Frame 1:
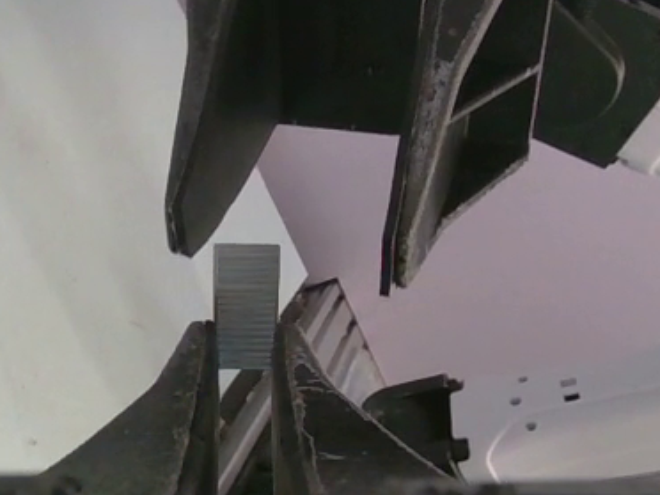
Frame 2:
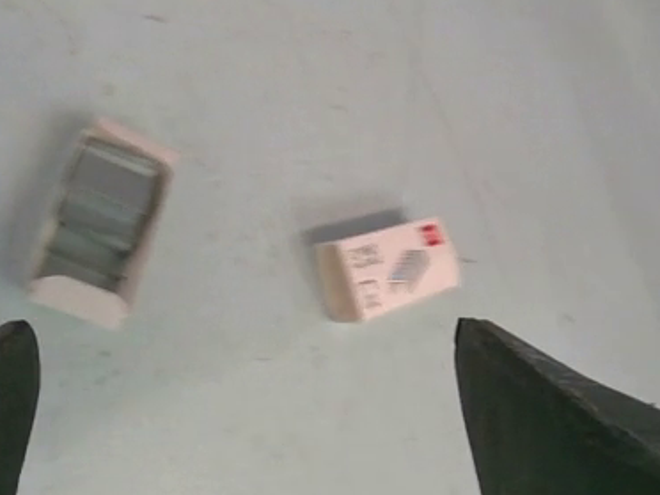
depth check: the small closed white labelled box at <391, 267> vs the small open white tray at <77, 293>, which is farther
I'd go with the small closed white labelled box.
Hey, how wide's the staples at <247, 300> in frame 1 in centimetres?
It's about 1.2 cm across.
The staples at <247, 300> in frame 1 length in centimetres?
I'd guess 2.4 cm.
